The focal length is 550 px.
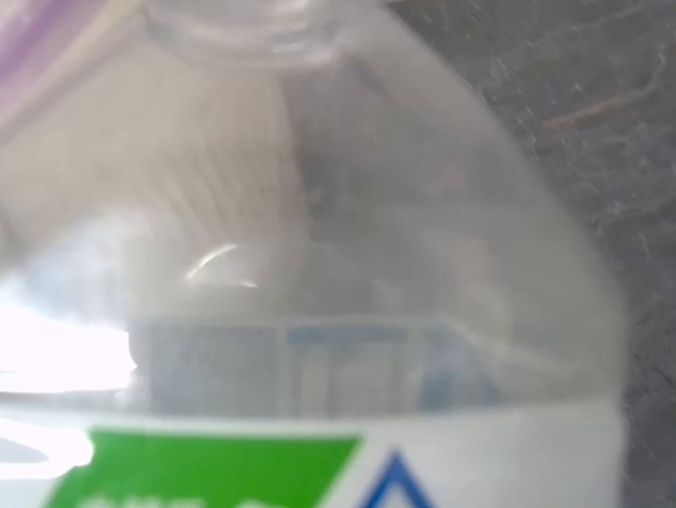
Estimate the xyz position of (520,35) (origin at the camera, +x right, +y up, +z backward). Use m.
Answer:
(0.148, 0.167, -0.520)

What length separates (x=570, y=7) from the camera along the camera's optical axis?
0.525 meters

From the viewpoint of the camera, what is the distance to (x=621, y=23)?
1.654 ft

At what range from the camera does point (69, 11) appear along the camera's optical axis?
194 mm

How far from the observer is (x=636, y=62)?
1.573ft

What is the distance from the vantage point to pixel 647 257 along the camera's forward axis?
0.389 metres

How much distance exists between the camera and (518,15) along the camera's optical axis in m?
0.533

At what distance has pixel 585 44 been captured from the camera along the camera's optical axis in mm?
500

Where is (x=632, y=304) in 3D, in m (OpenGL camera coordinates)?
(0.181, -0.033, -0.372)

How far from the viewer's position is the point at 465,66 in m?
0.514

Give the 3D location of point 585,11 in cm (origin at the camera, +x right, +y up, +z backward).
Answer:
(19.8, 18.1, -52.0)

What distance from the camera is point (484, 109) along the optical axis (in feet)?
1.583
